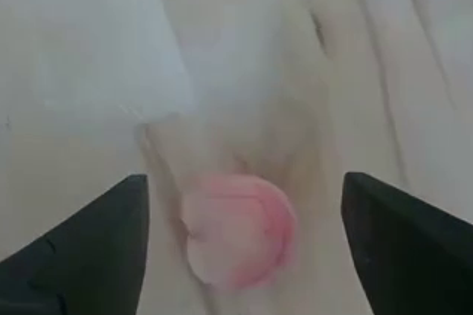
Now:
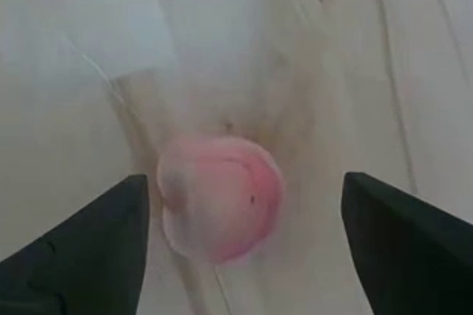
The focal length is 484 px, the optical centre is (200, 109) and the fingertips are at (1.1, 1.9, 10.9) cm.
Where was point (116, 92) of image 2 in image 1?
[143, 136]
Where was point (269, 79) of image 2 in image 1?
[280, 123]
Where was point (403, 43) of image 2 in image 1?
[400, 88]
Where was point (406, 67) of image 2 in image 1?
[403, 110]
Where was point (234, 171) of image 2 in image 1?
[251, 206]
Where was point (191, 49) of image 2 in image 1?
[209, 98]
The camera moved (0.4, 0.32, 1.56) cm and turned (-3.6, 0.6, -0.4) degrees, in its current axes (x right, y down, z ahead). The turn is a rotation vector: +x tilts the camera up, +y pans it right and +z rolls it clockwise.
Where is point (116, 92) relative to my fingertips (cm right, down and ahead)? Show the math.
In image 1: (143, 136)
Lens distortion: small
Corrected for the turn = (143, 136) rotated by (3.6, -0.6, 0.4) degrees = (138, 105)
Parallax in x = 138 - 116 = 22 px
Pixels from centre = 138 - 200 = -62 px
Depth = (focal length · move right - pixels from centre · move ahead) / parallax = (484 · 0.4 - (-62) · 1.56) / 22 = (193.6 - (-96.72)) / 22 = 290.32 / 22 = 13.2 cm
Right of the camera = (x - centre x) · depth / focal length = (116 - 200) · 13.2 / 484 = -2.3 cm
Down from the camera = (y - centre y) · depth / focal length = (92 - 109) · 13.2 / 484 = -0.5 cm
From the fingertips = (right, down, depth) - fingertips = (-2.3, -0.5, 13.2) - (1.1, 1.9, 10.9) = (-3.4, -2.4, 2.3) cm
Is that point where the fingertips would close? no
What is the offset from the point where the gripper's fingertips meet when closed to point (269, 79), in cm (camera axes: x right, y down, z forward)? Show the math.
In image 1: (280, 123)
Lens distortion: small
Corrected for the turn = (280, 123) rotated by (3.6, -0.6, 0.4) degrees = (275, 93)
Parallax in y = 93 - 79 = 14 px
Pixels from centre = 93 - 109 = -16 px
Depth = (focal length · move down - pixels from centre · move ahead) / parallax = (484 · 0.32 - (-16) · 1.56) / 14 = (154.88 - (-24.96)) / 14 = 179.84 / 14 = 12.8 cm
Right of the camera = (x - centre x) · depth / focal length = (269 - 200) · 12.8 / 484 = 1.8 cm
Down from the camera = (y - centre y) · depth / focal length = (79 - 109) · 12.8 / 484 = -0.8 cm
From the fingertips = (right, down, depth) - fingertips = (1.8, -0.8, 12.8) - (1.1, 1.9, 10.9) = (0.7, -2.7, 1.9) cm
Is that point where the fingertips would close? no
